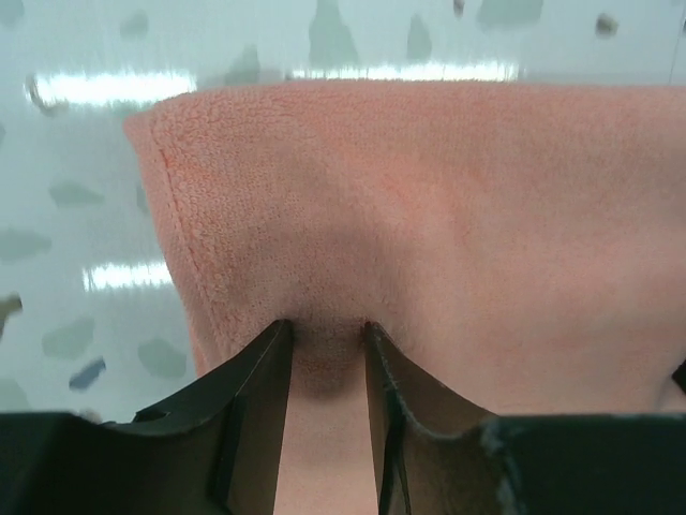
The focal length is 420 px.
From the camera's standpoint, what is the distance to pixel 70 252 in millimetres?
133

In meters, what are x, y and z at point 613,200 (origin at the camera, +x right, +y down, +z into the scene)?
(0.093, -0.022, 0.146)

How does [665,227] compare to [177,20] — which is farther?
[665,227]

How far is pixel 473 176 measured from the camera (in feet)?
0.447

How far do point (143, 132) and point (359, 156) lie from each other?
6.4cm

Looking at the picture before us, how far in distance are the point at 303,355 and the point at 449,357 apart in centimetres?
5.5

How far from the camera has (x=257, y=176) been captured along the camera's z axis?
129 mm

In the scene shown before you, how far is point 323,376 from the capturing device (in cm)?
15.6

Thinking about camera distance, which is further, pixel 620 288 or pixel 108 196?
pixel 620 288

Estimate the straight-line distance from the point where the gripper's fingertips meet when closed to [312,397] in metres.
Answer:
0.030

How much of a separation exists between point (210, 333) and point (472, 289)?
3.68 inches

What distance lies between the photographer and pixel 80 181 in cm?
12.7

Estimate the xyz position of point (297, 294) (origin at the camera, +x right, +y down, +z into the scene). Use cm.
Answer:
(-1.8, 1.1, 14.4)

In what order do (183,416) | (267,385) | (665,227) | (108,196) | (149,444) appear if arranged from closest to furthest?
1. (149,444)
2. (183,416)
3. (267,385)
4. (108,196)
5. (665,227)

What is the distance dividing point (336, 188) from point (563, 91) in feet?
0.255

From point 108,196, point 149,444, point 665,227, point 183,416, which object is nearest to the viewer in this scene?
point 149,444

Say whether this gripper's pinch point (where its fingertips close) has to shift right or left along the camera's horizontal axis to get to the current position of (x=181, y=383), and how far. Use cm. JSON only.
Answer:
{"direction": "left", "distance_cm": 5.4}

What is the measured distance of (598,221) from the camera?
0.488ft

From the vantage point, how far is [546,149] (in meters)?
0.135

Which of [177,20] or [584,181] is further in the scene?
[584,181]

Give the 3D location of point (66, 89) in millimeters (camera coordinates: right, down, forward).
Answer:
(-82, -49, 119)

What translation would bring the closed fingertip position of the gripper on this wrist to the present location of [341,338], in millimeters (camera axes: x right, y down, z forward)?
(5, 3, 3)

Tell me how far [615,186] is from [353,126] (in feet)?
0.310

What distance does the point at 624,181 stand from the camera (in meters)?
0.144

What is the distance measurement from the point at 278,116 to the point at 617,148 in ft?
0.367

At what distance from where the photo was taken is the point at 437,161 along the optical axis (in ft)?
0.436

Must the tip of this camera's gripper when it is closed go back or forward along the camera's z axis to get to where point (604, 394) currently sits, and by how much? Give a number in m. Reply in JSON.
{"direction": "forward", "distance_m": 0.027}
